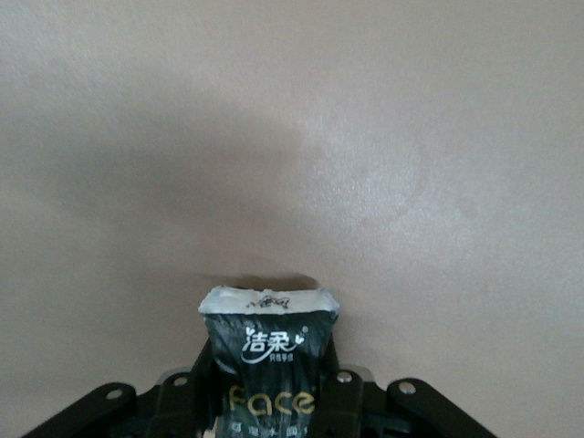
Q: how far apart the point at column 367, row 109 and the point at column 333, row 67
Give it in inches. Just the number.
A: 0.8
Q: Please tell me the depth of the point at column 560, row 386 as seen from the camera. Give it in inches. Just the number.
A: 6.5
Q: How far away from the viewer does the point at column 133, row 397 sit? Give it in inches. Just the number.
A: 4.4
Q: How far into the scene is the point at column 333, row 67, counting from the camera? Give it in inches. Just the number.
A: 5.6
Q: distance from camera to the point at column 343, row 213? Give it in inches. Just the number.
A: 5.9
